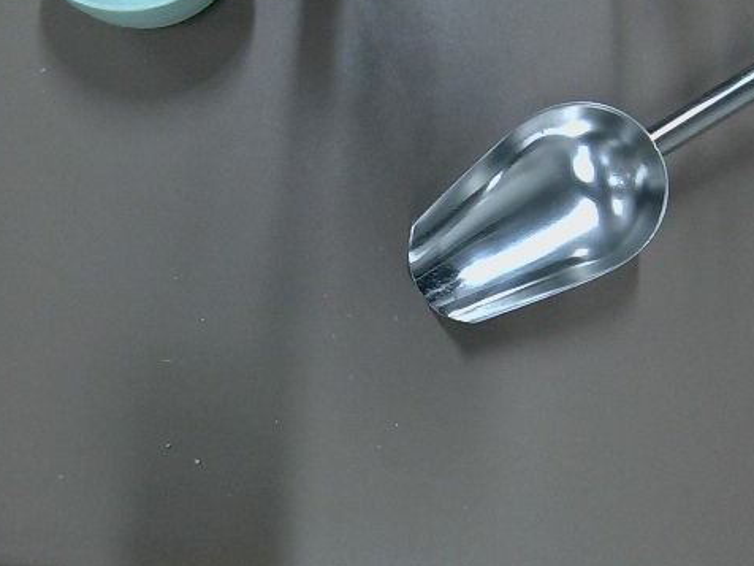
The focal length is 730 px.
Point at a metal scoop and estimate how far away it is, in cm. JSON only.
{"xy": [561, 202], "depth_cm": 40.9}
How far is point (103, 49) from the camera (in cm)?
45.5
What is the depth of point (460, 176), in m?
0.443
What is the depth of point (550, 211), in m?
0.409
